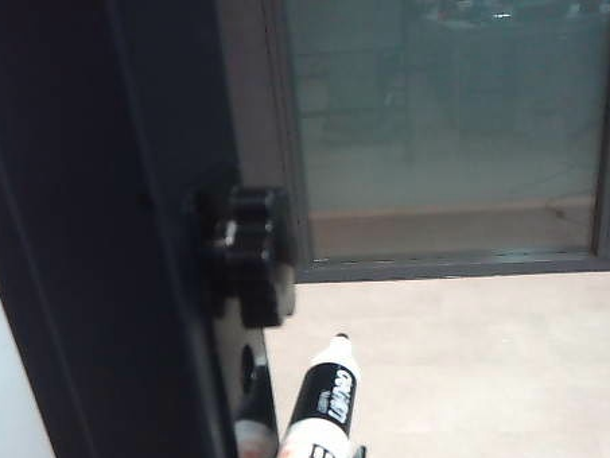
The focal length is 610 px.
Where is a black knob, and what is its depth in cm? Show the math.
Pixel: (253, 243)
Endpoints: (254, 189), (254, 328)
Size in the image = 328 - 189 = 139 px
True size: about 2.1 cm
Depth = focal length * true size / size in the image = 610 * 2.1 / 139 = 9.2 cm
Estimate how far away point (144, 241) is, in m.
0.078
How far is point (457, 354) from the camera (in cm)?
182.1
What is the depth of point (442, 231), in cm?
226.0
